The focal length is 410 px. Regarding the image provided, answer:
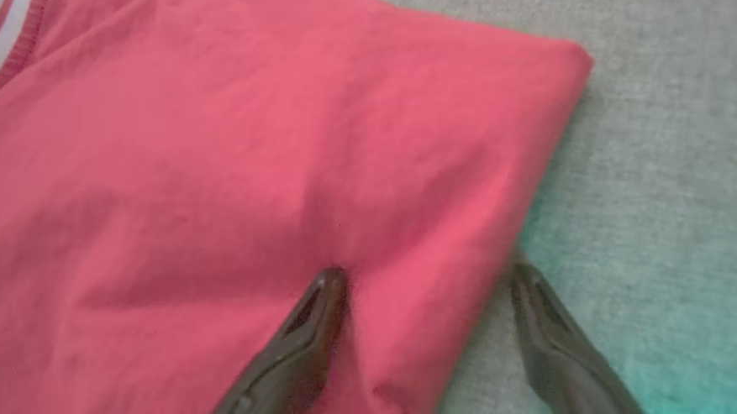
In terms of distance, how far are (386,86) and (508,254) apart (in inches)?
1.96

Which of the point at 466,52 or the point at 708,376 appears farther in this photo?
the point at 466,52

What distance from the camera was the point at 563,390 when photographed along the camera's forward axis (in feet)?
0.218

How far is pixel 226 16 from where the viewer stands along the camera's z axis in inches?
5.45

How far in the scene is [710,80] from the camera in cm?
8.9

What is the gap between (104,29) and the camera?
157 mm

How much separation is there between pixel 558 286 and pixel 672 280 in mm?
22

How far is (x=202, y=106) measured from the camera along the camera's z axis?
121 mm

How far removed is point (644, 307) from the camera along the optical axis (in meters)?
0.075

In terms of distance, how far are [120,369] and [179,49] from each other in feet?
0.311

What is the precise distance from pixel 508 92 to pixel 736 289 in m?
0.062

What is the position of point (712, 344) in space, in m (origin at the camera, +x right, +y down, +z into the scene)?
(0.065, 0.026, 0.068)

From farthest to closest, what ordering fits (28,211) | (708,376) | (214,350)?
(28,211) → (214,350) → (708,376)

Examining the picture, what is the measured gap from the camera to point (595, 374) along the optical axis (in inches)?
2.57

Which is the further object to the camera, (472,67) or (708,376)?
(472,67)

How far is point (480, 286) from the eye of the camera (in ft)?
0.273

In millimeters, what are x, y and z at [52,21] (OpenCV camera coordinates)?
(-116, -68, 170)

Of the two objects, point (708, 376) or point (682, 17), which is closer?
point (708, 376)

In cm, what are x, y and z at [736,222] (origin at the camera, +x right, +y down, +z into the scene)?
(7.5, 0.3, 7.5)

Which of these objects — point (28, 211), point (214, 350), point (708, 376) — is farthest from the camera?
point (28, 211)

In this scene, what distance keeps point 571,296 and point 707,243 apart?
2.9cm

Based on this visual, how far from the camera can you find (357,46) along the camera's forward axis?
11.0cm

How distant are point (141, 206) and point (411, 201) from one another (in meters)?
0.065
